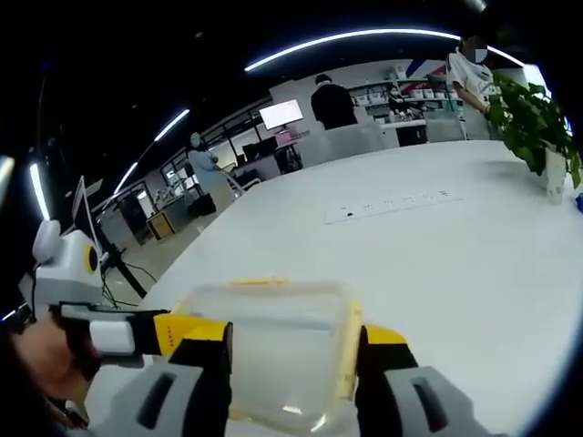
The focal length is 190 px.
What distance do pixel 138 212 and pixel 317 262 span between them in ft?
20.33

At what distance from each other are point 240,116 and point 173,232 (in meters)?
3.58

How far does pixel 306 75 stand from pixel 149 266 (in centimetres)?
564.0

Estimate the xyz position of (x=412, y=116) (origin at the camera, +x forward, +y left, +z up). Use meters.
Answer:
(2.785, -2.424, 2.389)

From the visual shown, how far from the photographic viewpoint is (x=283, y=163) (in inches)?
159.44

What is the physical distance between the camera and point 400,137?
2.19 m

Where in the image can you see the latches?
(346, 350)

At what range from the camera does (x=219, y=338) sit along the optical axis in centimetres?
8.0

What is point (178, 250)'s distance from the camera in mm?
3002

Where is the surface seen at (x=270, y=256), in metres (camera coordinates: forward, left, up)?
(0.340, 0.041, -0.041)

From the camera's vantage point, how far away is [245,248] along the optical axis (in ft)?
1.33

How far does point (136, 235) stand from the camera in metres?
4.29

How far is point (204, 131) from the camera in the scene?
4656mm

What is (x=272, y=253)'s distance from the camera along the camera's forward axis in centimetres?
34.6

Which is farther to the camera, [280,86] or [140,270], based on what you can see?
[280,86]

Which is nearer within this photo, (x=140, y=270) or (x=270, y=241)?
(x=270, y=241)

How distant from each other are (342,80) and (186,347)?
523.1cm

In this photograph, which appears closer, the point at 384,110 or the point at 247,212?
the point at 247,212
